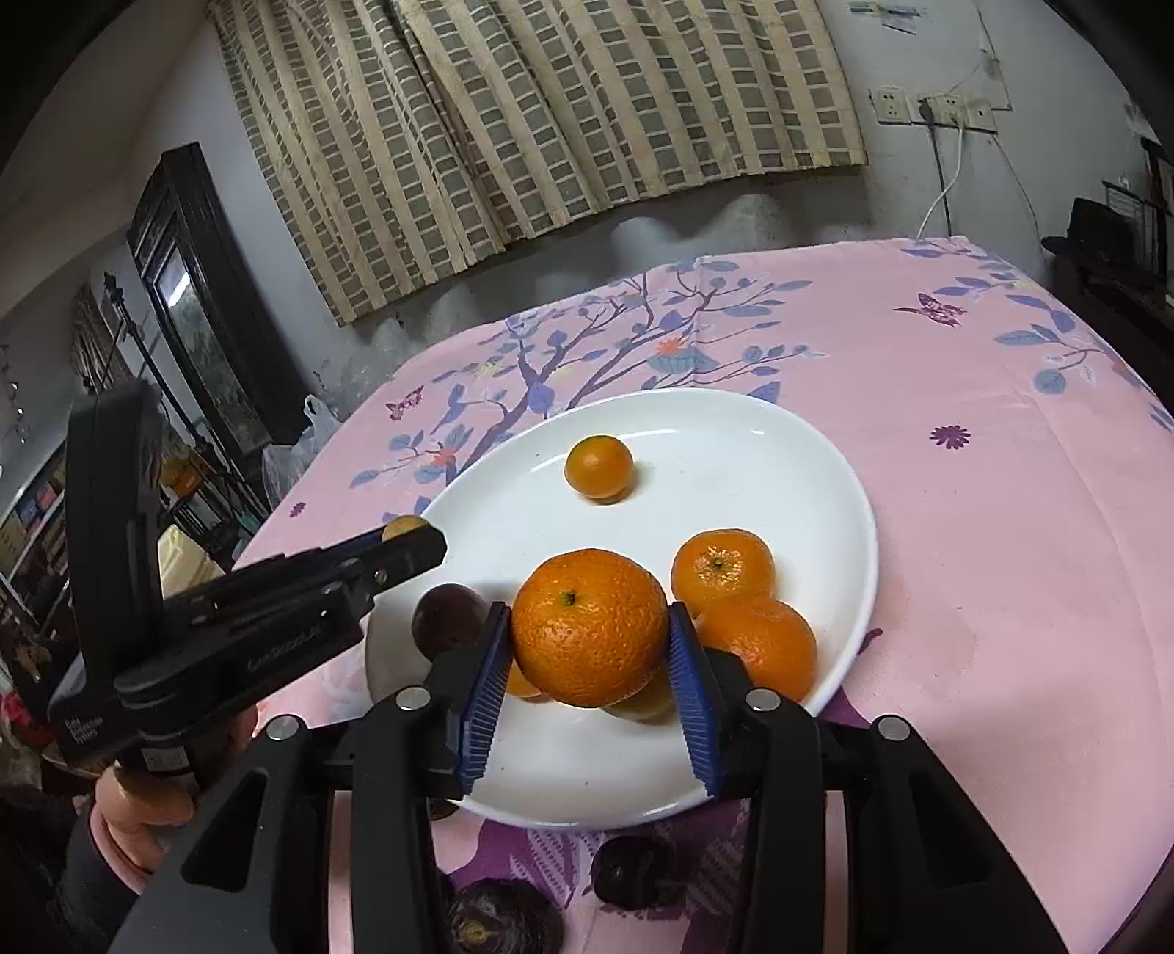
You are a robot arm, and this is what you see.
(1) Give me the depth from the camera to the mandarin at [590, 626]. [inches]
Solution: I'd say 4 inches.
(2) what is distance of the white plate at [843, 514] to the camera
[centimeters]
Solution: It's about 17 centimeters away.
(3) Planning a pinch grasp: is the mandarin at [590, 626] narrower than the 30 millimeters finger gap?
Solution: No.
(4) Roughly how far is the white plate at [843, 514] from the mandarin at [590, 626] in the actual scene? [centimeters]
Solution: That's roughly 13 centimeters.
